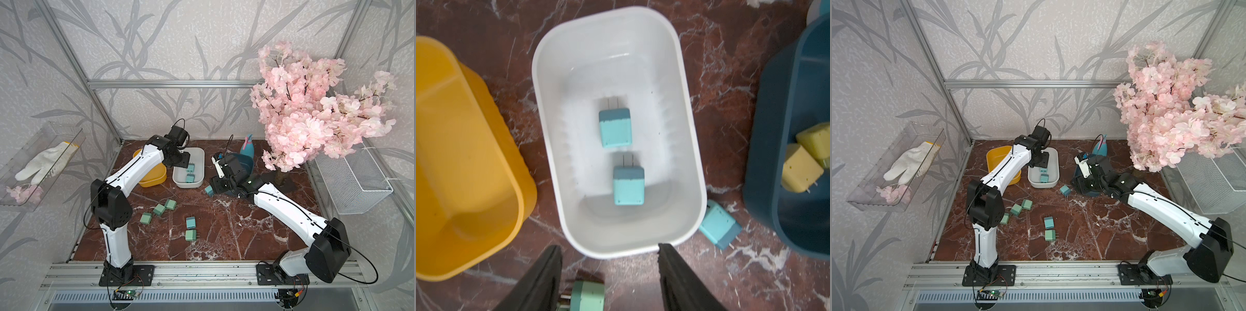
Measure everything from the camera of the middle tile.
The left-right offset of the white box seen at (x=692, y=151) with respect to the end effector is 0.091 m to the right.
In the end effector frame, the vertical misalignment between the approach axis and the white box seen at (x=692, y=151) is 0.005 m up.
